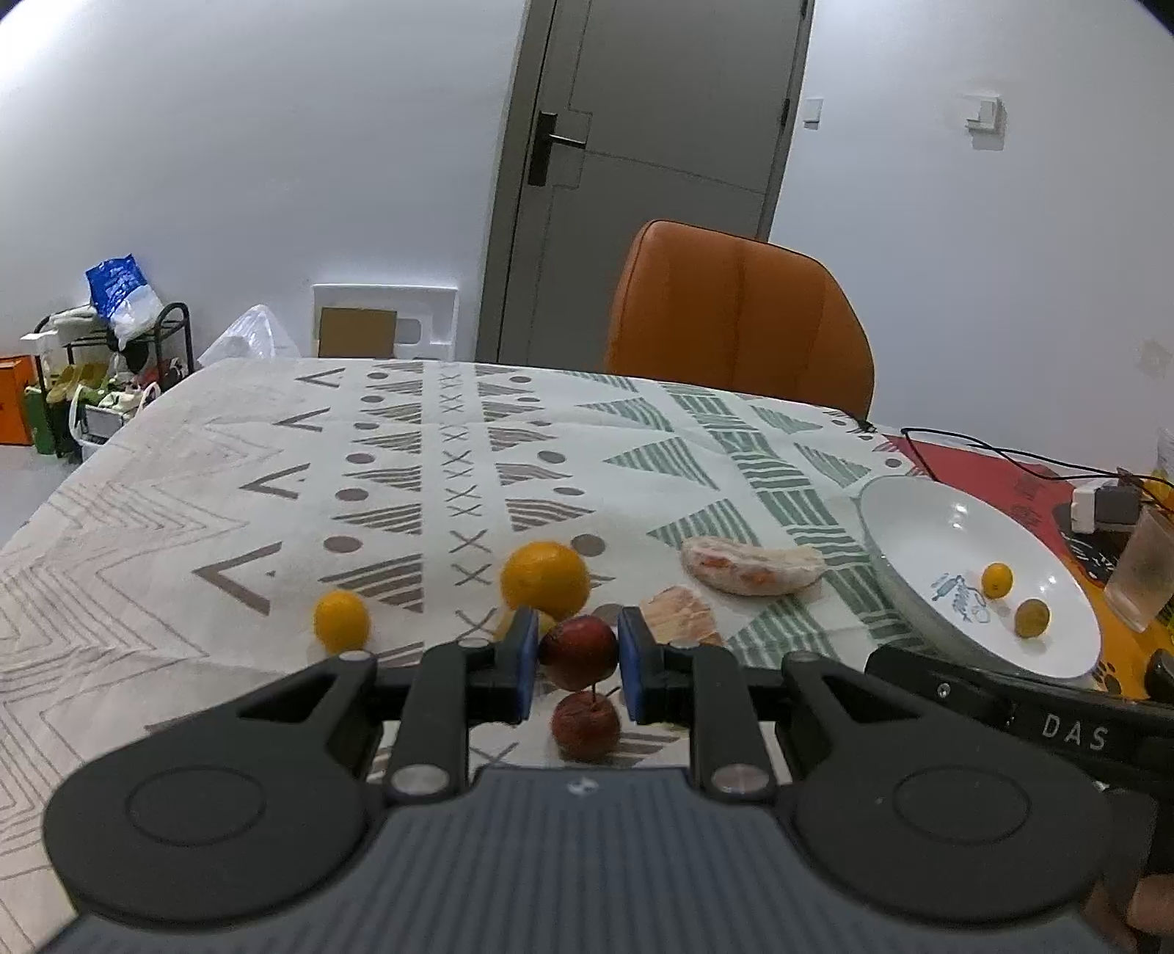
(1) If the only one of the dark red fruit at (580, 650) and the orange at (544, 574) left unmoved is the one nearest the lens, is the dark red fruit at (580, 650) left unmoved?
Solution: Yes.
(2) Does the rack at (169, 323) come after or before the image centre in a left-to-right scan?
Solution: Before.
